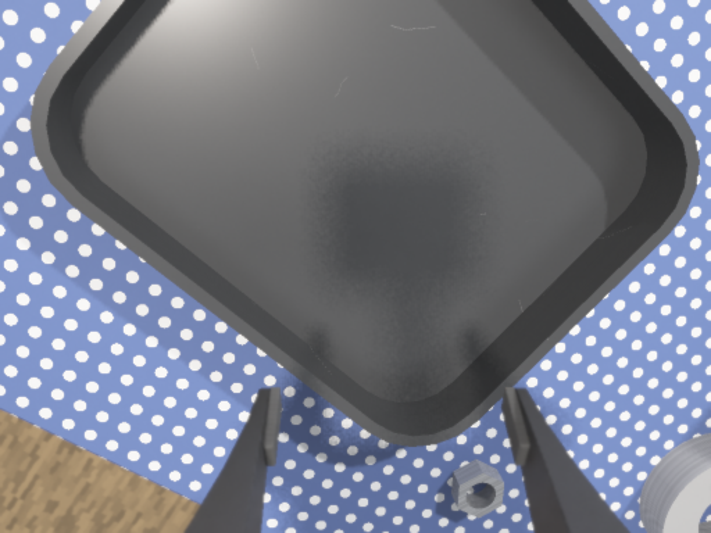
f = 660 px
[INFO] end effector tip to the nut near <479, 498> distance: 16 cm
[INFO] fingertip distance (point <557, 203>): 13 cm
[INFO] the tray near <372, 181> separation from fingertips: 11 cm
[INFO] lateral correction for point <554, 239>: Right: 7 cm
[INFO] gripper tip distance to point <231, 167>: 12 cm
